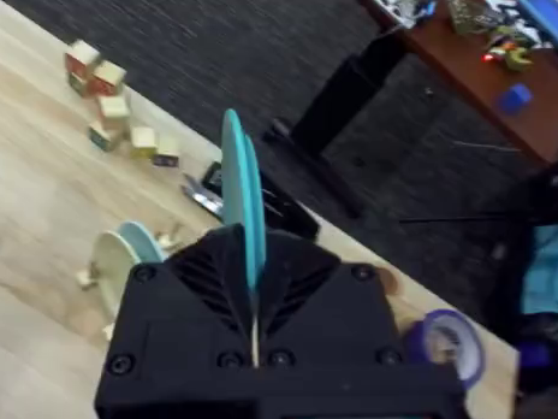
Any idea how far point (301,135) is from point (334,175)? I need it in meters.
0.22 m
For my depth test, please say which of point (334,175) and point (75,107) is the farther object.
point (334,175)
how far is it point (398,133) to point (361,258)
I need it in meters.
1.67 m
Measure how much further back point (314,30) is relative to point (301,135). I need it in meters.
0.57 m
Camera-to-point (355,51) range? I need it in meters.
2.35 m
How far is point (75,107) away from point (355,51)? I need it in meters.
2.02 m
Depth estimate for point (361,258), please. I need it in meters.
0.66 m
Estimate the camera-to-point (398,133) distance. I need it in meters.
2.20 m
